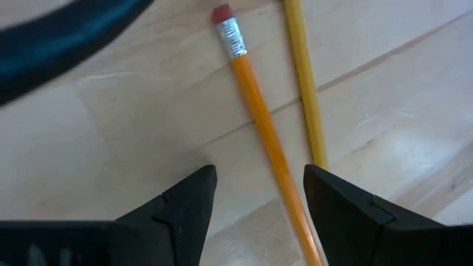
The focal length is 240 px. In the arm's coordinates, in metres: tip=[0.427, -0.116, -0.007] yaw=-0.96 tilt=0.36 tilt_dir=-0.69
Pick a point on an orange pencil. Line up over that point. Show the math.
Orange pencil: pixel (259, 122)
Going straight down, the gripper lands at: (258, 175)
Error right in the image ≈ -0.002 m
Error up in the image ≈ 0.026 m
Image right, in the arm's axes = (cos(yaw), sin(yaw)) = (cos(-0.96), sin(-0.96)) = (0.574, -0.819)
Image up, in the arm's axes = (-sin(yaw), cos(yaw)) = (0.819, 0.574)
Move = error right * image right + error up * image up = -0.002 * (0.574, -0.819) + 0.026 * (0.819, 0.574) = (0.020, 0.017) m
New position = tip + move = (0.427, -0.116) + (0.020, 0.017) = (0.447, -0.099) m
Distance to move = sqrt(0.020^2 + 0.017^2) = 0.026 m
Lined up already (within 0.02 m)? 0.026 >= 0.02, so no
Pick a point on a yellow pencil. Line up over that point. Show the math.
Yellow pencil: pixel (305, 81)
Going straight down, the gripper lands at: (258, 175)
Error right in the image ≈ 0.021 m
Error up in the image ≈ 0.043 m
Image right, in the arm's axes = (cos(yaw), sin(yaw)) = (cos(-0.96), sin(-0.96)) = (0.574, -0.819)
Image up, in the arm's axes = (-sin(yaw), cos(yaw)) = (0.819, 0.574)
Move = error right * image right + error up * image up = 0.021 * (0.574, -0.819) + 0.043 * (0.819, 0.574) = (0.047, 0.007) m
New position = tip + move = (0.427, -0.116) + (0.047, 0.007) = (0.474, -0.109) m
Distance to move = sqrt(0.047^2 + 0.007^2) = 0.048 m
Lined up already (within 0.02 m)? 0.048 >= 0.02, so no
